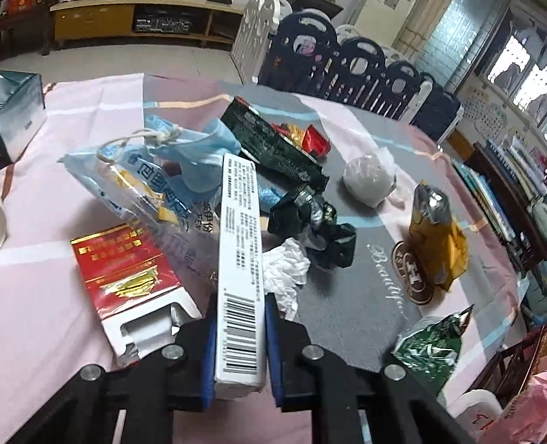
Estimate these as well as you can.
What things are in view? Crumpled wrappers and packets, a white strip with barcode-like print, crumpled white tissue, a table with a striped cloth, chairs and black gripper fingers.
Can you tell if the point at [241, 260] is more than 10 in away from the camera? No.
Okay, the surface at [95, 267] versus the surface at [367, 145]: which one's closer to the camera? The surface at [95, 267].
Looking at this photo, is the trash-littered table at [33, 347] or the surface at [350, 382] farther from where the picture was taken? The trash-littered table at [33, 347].
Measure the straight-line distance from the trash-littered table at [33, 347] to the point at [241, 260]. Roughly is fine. 6 in.
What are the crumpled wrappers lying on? a cloth-covered table
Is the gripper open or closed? The gripper looks closed, with its black fingers close together around a white printed item.
